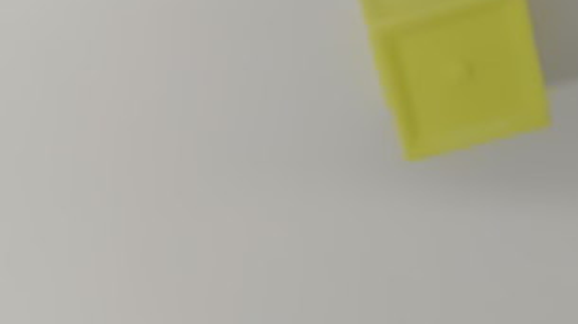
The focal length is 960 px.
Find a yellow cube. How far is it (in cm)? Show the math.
Position in the image: (450, 25)
Opposite edges: (380, 73), (531, 35)
Apparent size = √((531 - 380)² + (73 - 35)²) = 156 px
True size ≈ 5.4 cm
Depth = focal length × true size / apparent size = 960 × 5.4 / 156 = 33.2 cm
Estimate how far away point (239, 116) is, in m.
0.396
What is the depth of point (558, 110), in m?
0.395
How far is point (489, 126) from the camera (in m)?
0.345
